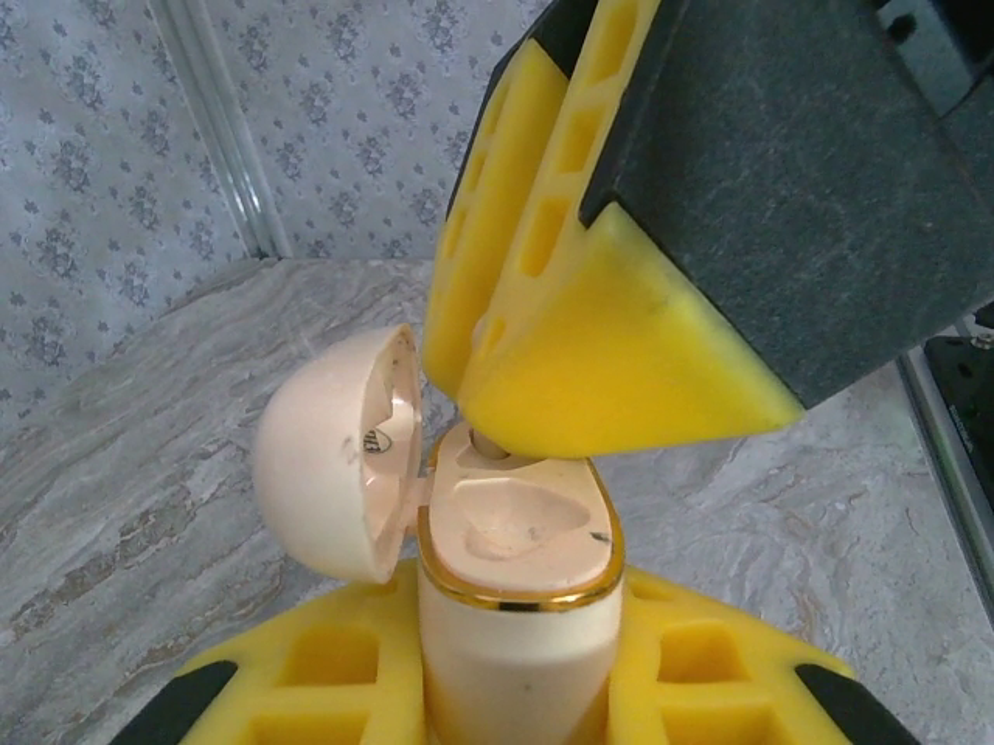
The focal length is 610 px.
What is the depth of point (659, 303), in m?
0.061
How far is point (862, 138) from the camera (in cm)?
6.1
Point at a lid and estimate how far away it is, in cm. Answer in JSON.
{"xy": [336, 464], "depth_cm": 6.9}
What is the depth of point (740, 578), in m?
0.318
